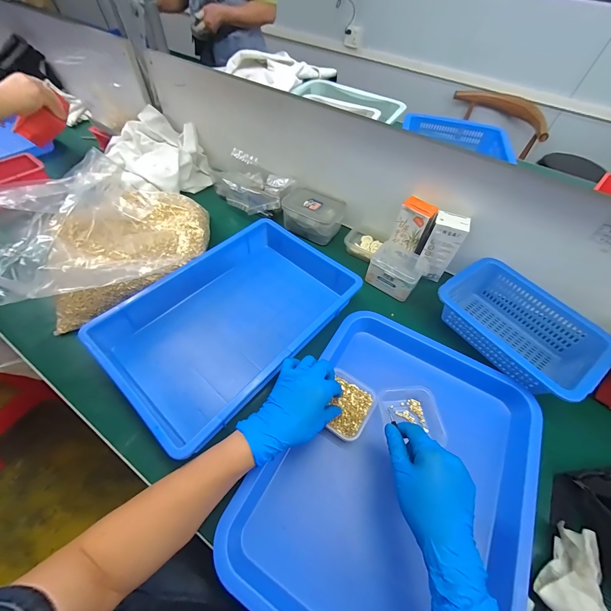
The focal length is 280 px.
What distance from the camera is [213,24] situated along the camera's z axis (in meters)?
1.144

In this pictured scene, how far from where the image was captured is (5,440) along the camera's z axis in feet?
3.252

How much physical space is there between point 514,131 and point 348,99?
1.008 m

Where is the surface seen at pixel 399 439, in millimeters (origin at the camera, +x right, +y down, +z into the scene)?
(102, 147, 310)

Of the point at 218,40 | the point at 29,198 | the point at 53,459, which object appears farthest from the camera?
the point at 218,40

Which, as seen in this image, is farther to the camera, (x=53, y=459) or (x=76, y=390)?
(x=53, y=459)

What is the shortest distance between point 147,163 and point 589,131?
71.61 inches

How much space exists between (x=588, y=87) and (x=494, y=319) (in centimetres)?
148.8

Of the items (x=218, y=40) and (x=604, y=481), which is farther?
(x=218, y=40)

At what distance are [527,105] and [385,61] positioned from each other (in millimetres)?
782

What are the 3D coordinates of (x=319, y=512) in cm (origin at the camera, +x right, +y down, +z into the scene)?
(1.8, 26.1, 35.9)

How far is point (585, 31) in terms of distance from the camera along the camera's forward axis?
3.787ft

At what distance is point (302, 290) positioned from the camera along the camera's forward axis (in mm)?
555

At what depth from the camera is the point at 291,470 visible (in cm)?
36.8

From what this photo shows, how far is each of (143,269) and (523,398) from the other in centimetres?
59.3

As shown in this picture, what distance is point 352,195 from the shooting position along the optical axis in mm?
635

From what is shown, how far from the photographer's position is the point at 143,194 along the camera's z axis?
0.533 meters

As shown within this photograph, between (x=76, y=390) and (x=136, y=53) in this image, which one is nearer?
(x=76, y=390)

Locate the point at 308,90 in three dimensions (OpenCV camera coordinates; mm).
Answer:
(8, -654, 866)

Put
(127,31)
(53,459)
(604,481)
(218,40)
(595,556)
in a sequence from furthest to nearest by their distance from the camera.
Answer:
(218,40)
(53,459)
(127,31)
(604,481)
(595,556)

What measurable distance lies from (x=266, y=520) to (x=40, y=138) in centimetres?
92.1

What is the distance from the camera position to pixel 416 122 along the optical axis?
2.664ft

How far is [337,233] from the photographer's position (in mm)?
629
